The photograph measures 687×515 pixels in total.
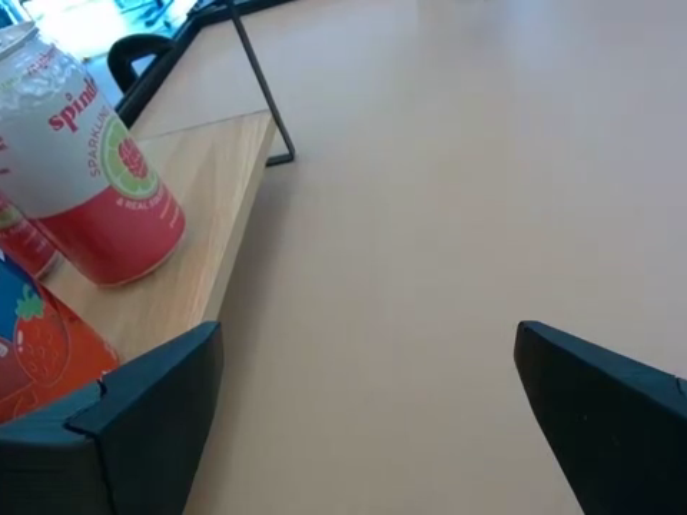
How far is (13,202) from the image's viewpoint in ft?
0.688

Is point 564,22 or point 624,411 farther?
point 564,22

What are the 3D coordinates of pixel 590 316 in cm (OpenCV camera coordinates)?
(11.7, 2.8, 22.2)

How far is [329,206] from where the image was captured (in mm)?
335

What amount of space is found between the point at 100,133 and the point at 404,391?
186 mm

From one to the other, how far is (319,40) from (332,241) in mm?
364

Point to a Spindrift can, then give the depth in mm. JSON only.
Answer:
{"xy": [82, 159], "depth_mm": 204}

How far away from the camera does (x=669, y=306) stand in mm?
215

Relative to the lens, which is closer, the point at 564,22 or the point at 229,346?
the point at 229,346

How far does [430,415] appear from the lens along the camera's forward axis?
21.0 cm

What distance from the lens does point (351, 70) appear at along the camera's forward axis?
1.588 feet

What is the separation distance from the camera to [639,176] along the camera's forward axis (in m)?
0.275

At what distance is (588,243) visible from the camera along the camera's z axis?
0.827 feet

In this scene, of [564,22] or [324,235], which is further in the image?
[564,22]

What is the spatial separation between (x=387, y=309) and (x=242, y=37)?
8.42 inches

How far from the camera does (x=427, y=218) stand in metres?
0.301

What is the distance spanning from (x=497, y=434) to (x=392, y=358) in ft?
0.200

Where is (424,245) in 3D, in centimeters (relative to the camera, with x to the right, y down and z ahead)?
(4.9, -0.7, 28.4)
